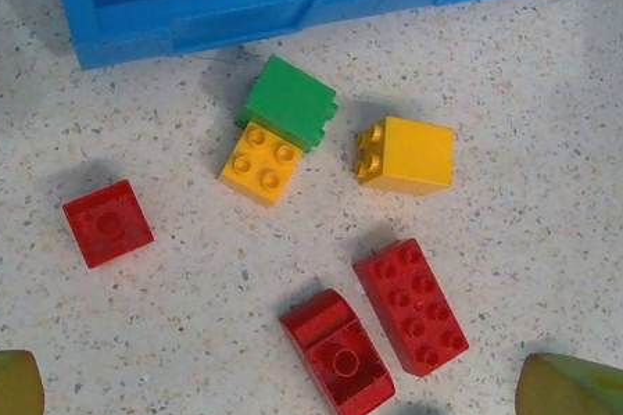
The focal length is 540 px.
Input: If the small red square lego at (107,219) and the green lego at (292,104) were packed in a box in reverse order from how the photo shows them, which side would the green lego at (292,104) be on, left or right?
Options: right | left
Output: left
Input: If this photo were cropped to just its left half, would most of the small red square lego at (107,219) survive the crop?
Options: no | yes
Output: yes
